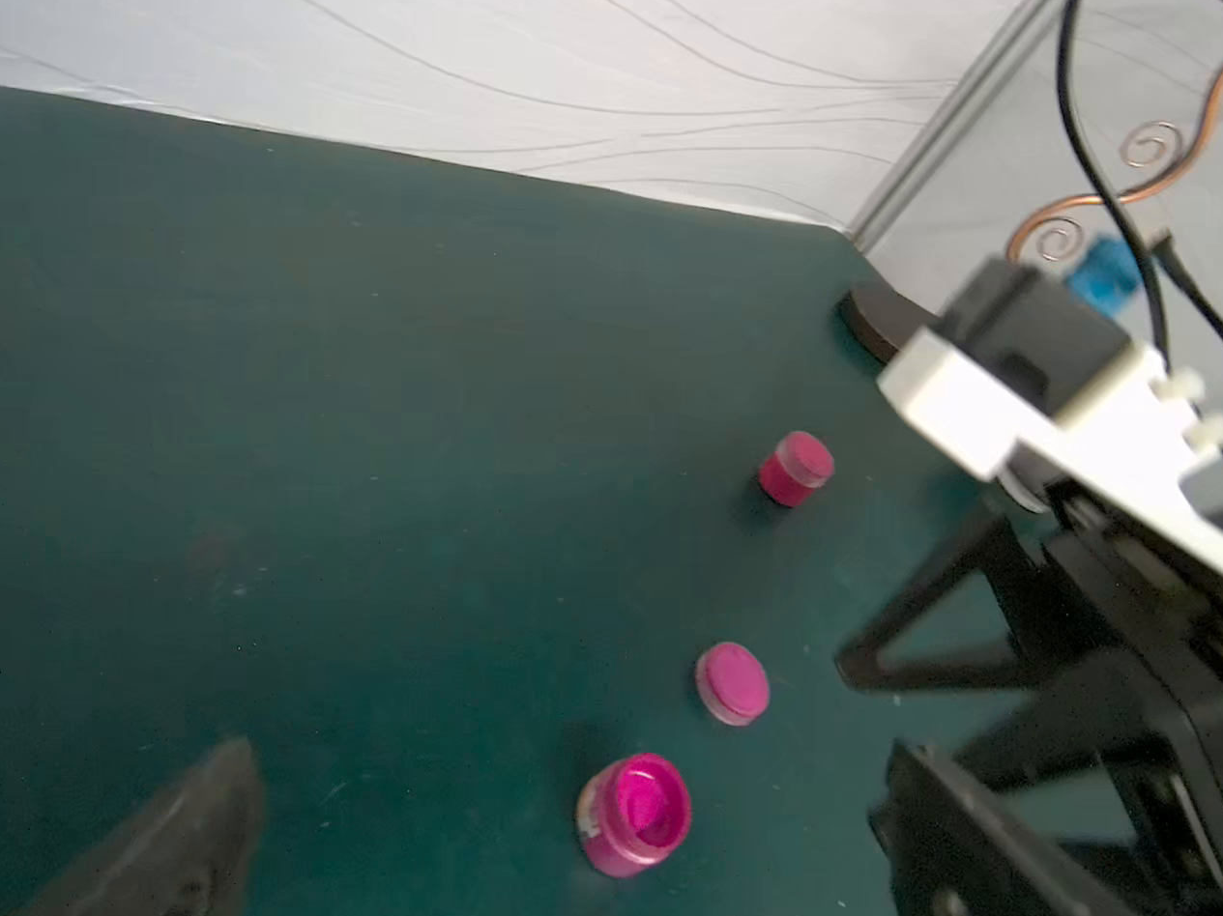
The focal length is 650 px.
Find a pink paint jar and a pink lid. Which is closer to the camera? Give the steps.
Pink paint jar: at (634, 800), depth ≈ 23.5 cm
Pink lid: at (732, 679), depth ≈ 30.2 cm
Comparison: 23.5 < 30.2
Closer: pink paint jar
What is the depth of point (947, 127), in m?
0.725
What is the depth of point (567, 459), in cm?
36.0
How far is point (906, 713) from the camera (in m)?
0.349
